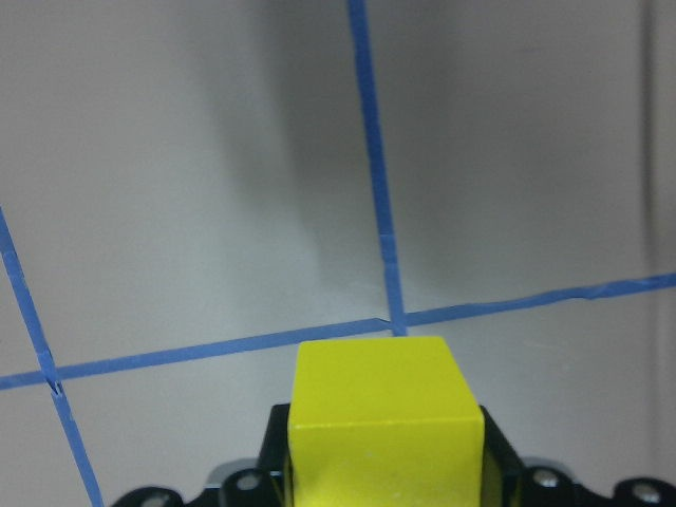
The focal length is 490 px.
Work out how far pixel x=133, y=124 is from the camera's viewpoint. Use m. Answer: About 0.293m from the camera.
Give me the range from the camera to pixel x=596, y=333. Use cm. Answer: Roughly 33.0cm.
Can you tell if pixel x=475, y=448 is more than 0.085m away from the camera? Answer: Yes.
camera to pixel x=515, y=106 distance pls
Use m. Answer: Close to 0.292m.
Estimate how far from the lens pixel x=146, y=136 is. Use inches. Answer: Close to 11.6in.
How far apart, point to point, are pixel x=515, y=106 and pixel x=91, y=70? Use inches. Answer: Approximately 9.9in.
